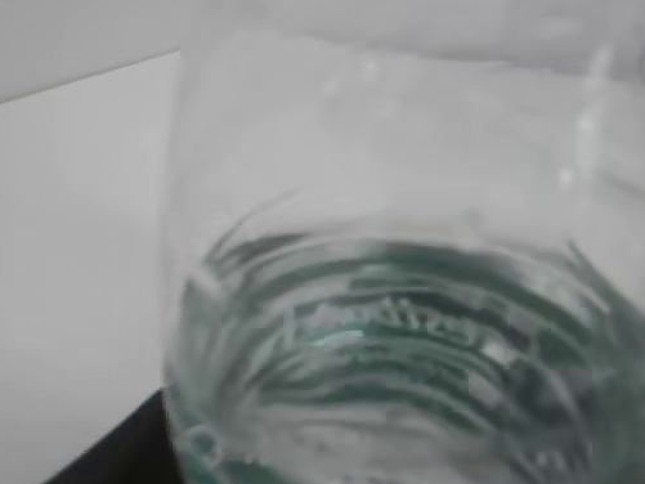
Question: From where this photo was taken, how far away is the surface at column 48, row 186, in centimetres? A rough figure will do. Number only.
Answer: 31

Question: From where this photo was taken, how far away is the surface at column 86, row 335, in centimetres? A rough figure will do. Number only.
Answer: 22

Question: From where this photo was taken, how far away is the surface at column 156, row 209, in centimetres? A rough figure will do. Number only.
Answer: 30

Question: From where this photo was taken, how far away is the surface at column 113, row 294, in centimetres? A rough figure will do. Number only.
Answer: 24

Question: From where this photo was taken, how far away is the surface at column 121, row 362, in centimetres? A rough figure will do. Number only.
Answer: 20

